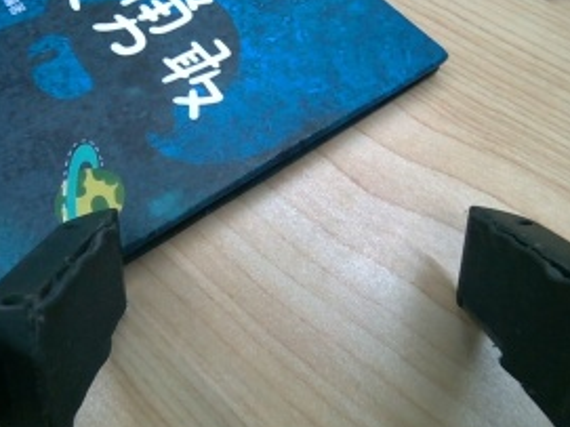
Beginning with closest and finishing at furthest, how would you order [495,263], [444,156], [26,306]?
[26,306]
[495,263]
[444,156]

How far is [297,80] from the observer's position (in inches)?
4.48

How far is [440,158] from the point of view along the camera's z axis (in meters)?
0.124

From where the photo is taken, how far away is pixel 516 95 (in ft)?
0.442

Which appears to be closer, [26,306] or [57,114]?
[26,306]

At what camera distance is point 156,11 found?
125 mm

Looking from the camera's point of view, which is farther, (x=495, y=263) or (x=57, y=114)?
(x=57, y=114)

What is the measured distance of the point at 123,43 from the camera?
0.117 meters

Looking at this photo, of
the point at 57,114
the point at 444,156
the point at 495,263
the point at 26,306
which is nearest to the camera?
the point at 26,306

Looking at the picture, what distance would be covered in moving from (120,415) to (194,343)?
0.020 m

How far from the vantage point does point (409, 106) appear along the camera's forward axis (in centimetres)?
13.1

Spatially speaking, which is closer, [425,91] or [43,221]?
[43,221]

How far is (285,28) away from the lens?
0.125 meters

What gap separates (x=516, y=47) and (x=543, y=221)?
59 mm

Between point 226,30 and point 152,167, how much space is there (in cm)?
4.9

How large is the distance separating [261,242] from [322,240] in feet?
0.048

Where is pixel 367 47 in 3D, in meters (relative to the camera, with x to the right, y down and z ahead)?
(0.022, -0.044, 0.123)

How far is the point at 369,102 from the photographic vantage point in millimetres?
125

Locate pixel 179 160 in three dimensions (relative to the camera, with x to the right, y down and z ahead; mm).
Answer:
(-23, -12, 99)

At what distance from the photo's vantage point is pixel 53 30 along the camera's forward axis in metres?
0.118

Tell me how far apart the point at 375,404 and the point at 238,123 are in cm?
6.8

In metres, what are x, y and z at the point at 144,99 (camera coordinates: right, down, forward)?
(-0.034, -0.027, 0.107)

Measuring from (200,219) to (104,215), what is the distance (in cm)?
2.6
